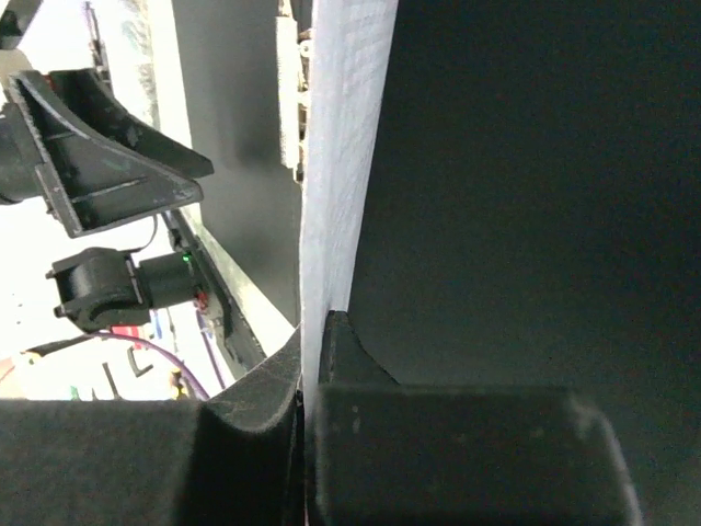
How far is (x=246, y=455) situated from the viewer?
0.046 metres

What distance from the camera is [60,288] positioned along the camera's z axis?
493 mm

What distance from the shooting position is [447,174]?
18.1 cm

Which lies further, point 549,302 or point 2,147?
point 2,147

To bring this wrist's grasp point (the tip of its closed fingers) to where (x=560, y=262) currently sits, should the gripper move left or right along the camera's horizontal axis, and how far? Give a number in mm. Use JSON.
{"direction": "right", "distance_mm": 72}

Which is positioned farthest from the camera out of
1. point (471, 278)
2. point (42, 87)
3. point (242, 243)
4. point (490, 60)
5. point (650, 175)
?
point (242, 243)

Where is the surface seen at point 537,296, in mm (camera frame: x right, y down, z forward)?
(62, 11, 159)

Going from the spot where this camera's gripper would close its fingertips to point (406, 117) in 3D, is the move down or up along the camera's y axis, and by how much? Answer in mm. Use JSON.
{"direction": "up", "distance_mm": 77}

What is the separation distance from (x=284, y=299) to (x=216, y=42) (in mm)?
202

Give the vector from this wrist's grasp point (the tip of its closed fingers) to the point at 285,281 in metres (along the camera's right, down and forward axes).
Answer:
(-0.042, -0.005, 0.204)

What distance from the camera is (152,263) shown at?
1.816ft

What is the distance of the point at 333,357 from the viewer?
102 mm

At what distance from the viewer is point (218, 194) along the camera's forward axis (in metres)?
0.450

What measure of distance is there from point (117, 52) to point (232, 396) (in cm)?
58.2

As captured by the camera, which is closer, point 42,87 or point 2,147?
point 42,87

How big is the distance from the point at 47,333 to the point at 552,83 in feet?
1.751

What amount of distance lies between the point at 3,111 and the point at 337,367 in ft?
1.001

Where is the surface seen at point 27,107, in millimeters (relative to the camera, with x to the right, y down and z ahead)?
(-194, -93, 281)

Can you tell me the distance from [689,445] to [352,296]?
170 millimetres

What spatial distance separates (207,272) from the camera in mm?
545

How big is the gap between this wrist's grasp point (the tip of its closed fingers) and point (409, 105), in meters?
0.095

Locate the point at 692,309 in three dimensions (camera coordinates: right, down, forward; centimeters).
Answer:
(8.6, 1.2, 11.9)

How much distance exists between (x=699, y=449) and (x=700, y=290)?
45 mm

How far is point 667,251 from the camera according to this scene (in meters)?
0.120

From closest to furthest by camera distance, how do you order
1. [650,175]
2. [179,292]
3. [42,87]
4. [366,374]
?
[366,374] → [650,175] → [42,87] → [179,292]

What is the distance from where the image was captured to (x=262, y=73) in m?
0.298

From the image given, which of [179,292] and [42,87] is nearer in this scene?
[42,87]
